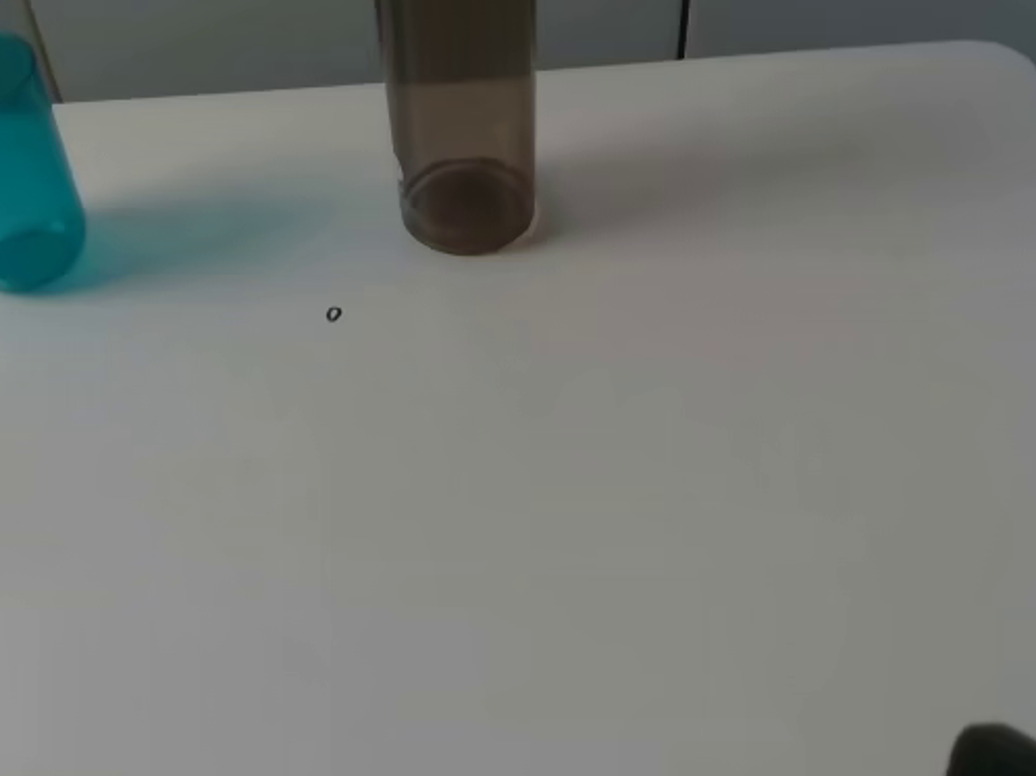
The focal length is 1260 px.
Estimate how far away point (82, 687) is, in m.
0.419
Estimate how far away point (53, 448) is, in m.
0.502
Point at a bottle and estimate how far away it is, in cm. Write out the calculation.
Position in the image: (454, 3)
Opposite edges: (390, 98), (533, 98)
Apparent span = 533 − 390 = 143 px
True span ≈ 5.7 cm
Depth = focal length × true span / apparent span = 1260 × 5.7 / 143 = 50.2 cm
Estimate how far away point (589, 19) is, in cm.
75.2
